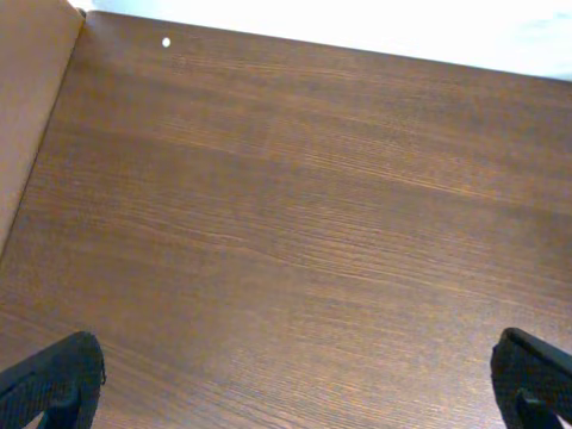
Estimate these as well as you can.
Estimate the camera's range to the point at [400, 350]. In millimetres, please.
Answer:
363 millimetres.
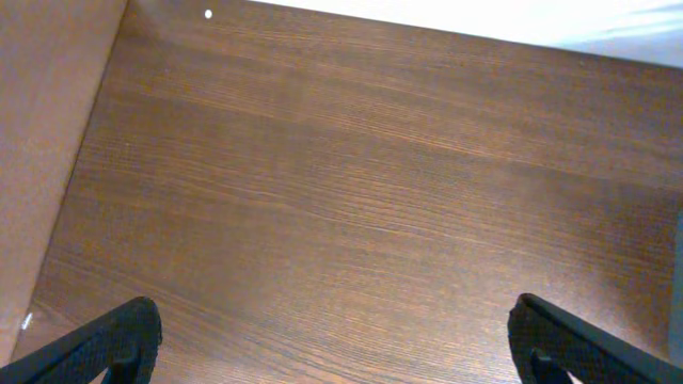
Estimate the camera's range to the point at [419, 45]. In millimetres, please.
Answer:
416 millimetres.
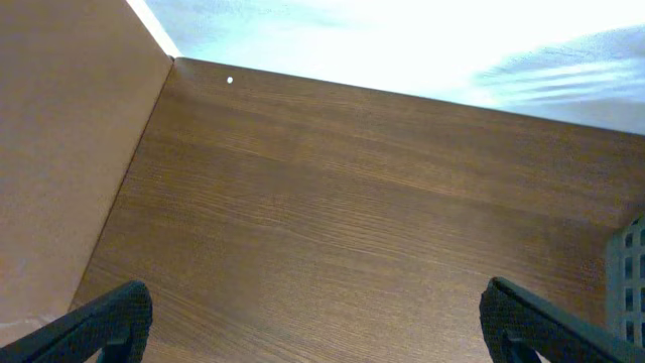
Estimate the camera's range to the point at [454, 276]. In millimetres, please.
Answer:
425 millimetres.
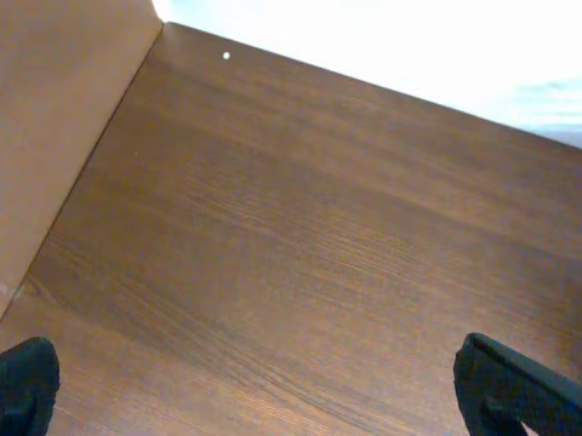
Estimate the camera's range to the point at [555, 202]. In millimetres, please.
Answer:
508 millimetres.
